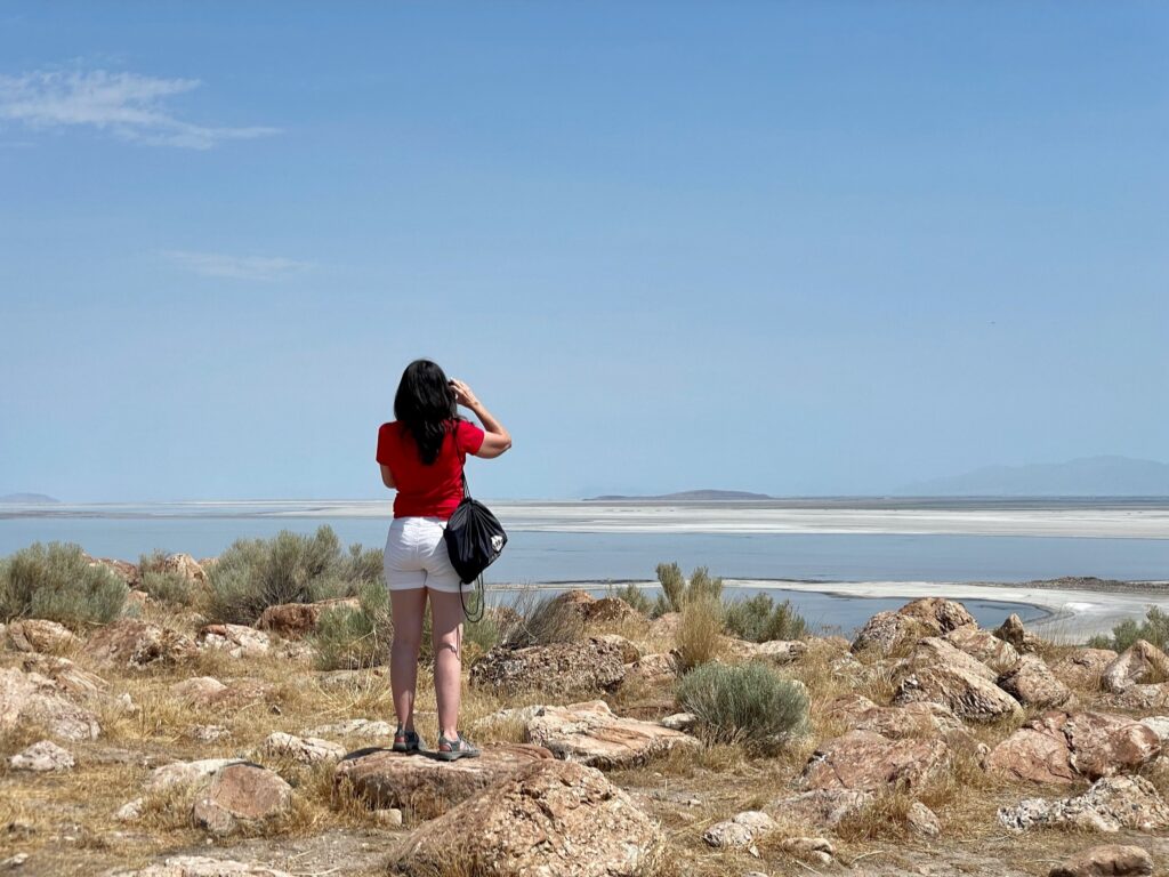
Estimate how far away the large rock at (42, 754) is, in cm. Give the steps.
Edge pixels: (8, 759), (74, 755)
Actual size: about 34.3 cm
Size in pixels = sqrt((74 - 8)^2 + (759 - 755)^2) = 66 px
Focal length: about 1220 px
Depth = focal length * actual size / size in pixels = 1220 * 34.3 / 66 = 634.0 cm
